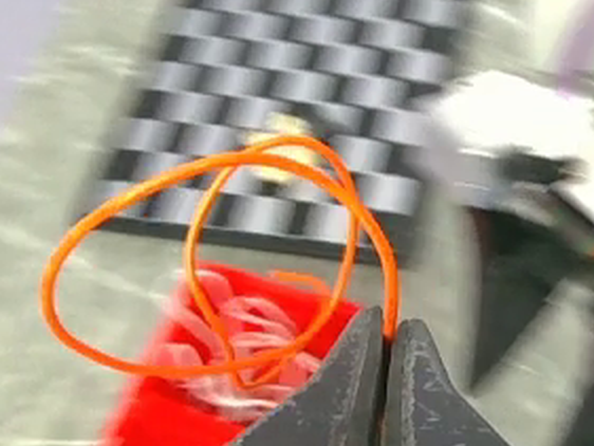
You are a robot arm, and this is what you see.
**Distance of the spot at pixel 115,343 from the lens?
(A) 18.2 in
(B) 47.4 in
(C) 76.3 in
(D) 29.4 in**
D

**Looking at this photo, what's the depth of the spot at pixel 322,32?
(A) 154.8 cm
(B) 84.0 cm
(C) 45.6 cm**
B

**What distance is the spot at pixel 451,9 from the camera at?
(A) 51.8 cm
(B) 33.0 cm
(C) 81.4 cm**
C

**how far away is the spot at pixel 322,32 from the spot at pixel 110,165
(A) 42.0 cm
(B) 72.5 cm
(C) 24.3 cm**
C

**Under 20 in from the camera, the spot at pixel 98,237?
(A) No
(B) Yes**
A

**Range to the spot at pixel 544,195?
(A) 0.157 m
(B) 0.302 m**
B

